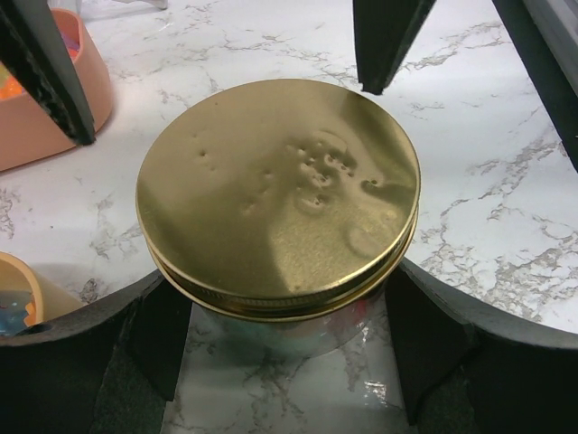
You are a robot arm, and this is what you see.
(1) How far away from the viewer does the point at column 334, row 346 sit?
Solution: 133 mm.
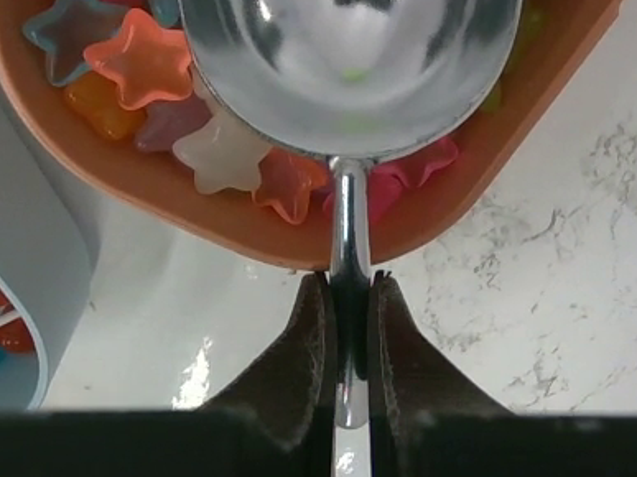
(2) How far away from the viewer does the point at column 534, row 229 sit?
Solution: 189 mm.
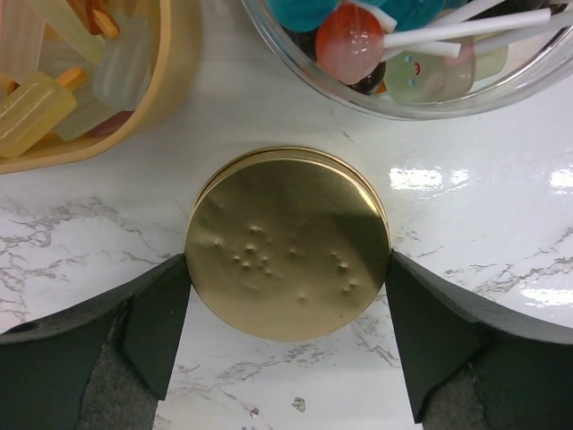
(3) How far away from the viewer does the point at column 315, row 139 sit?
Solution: 134 mm.
